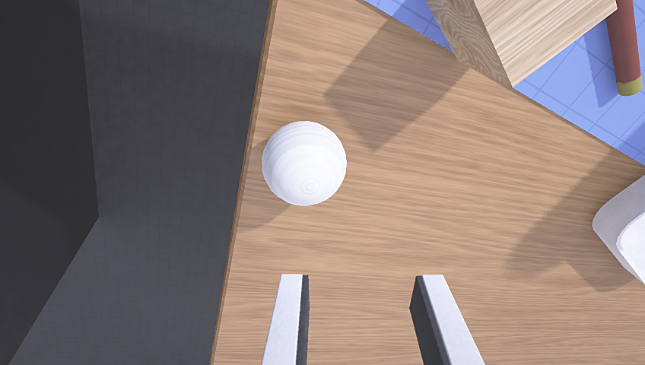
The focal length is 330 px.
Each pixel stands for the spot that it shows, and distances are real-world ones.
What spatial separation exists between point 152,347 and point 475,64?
5.137 feet

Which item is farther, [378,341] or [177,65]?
[177,65]

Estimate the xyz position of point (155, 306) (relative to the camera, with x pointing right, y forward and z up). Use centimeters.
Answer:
(-60.8, 120.4, -45.3)

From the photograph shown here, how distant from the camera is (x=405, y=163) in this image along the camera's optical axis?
0.676ft

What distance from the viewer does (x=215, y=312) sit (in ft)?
4.19

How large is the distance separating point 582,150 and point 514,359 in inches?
11.15

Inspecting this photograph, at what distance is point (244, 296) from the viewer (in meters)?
0.25

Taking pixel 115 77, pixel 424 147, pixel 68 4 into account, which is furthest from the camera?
pixel 115 77

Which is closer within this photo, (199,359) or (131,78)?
(131,78)

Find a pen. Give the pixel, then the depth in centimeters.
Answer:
(624, 48), 17.6 centimeters

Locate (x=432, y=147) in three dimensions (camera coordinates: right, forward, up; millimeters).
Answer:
(67, 203, 22)

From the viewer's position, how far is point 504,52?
0.13 meters

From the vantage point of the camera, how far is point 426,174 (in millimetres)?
213

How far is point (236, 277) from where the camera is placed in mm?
235

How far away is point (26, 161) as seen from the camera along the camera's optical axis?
1.889 ft

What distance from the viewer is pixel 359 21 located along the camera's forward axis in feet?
0.51

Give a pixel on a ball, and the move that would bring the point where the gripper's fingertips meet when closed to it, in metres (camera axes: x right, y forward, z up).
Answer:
(303,163), offset (-0.019, 0.056, 0.039)

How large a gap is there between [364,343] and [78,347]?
4.677ft

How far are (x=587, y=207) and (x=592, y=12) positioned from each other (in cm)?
18.9
